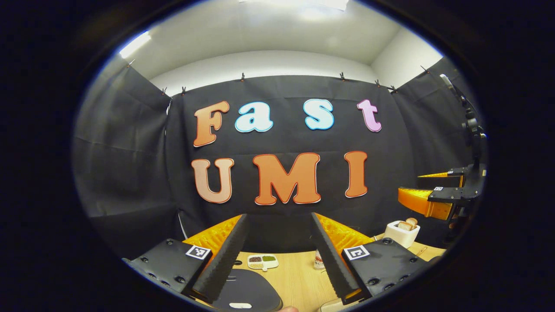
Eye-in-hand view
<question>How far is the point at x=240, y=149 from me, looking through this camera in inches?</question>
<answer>27.3 in</answer>
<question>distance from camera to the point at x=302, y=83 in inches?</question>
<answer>27.7 in</answer>
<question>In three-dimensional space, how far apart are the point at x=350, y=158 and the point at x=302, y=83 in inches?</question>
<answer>22.1 in</answer>
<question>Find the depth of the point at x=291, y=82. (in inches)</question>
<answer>27.7 in</answer>
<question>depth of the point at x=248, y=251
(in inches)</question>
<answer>24.5 in</answer>
